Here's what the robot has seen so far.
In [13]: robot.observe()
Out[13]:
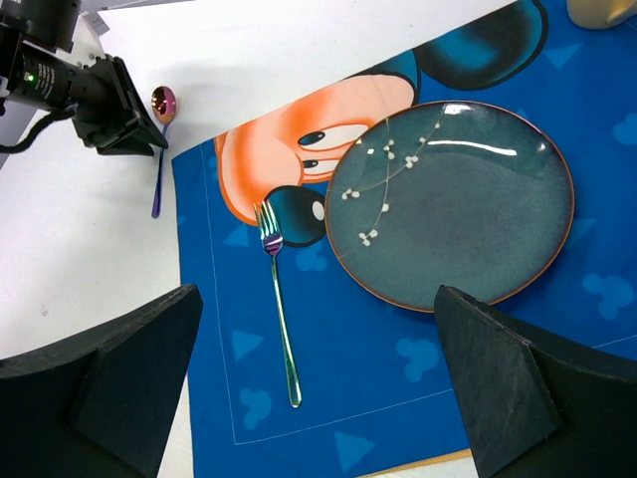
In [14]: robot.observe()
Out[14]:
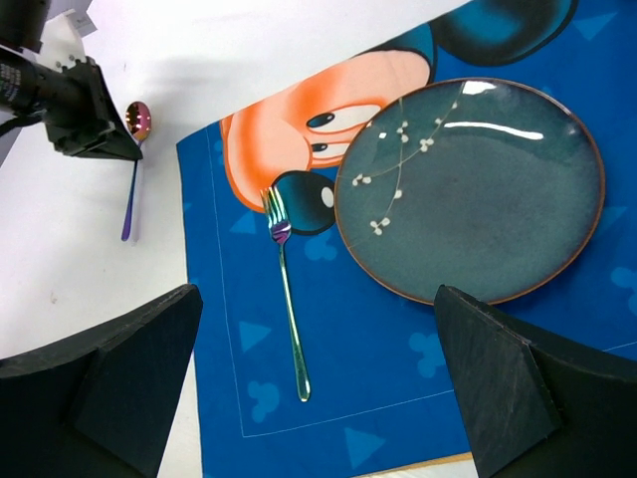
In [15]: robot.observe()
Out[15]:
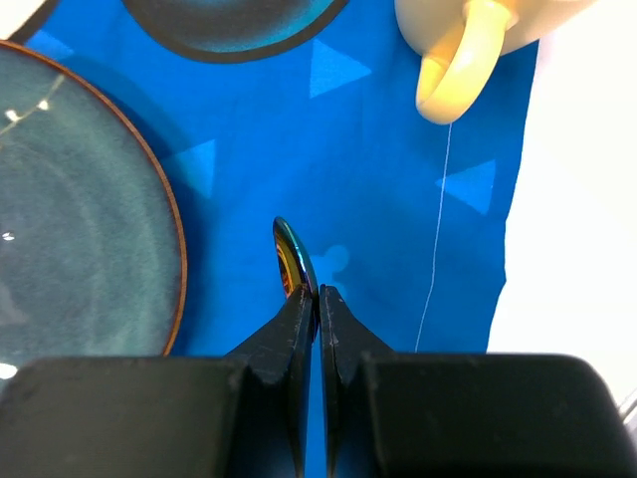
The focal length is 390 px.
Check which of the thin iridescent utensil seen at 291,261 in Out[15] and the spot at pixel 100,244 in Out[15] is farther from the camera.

the spot at pixel 100,244 in Out[15]

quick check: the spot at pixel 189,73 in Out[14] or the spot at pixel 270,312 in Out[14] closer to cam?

the spot at pixel 270,312 in Out[14]

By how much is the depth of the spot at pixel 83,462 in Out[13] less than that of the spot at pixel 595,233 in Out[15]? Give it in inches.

6.0 in

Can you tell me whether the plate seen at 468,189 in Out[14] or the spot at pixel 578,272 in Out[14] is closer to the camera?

the spot at pixel 578,272 in Out[14]

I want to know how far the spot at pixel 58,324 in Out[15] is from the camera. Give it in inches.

approximately 8.4 in

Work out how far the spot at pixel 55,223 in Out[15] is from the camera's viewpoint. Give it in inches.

approximately 8.2 in

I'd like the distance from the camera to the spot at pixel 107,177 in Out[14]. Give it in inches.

approximately 21.5 in

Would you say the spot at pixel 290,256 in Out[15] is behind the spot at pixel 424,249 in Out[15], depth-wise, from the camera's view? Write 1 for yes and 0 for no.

0

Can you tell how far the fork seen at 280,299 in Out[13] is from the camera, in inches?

approximately 15.4 in

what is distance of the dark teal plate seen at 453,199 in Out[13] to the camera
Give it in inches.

approximately 14.4 in

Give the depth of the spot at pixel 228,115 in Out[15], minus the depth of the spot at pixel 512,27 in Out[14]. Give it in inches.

-7.1 in

